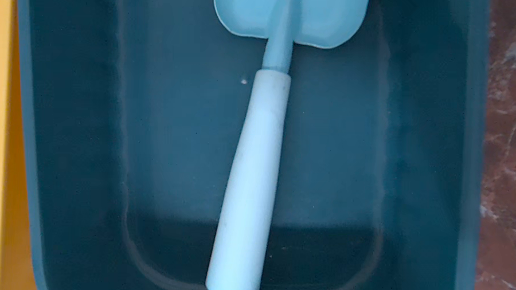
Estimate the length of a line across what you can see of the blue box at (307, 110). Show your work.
True size ≈ 16.6 cm
Opposite edges: (24, 110), (485, 110)
Apparent size = 485 − 24 = 461 px
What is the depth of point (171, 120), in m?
0.211
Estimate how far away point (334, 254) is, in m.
0.196
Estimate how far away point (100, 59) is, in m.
0.200
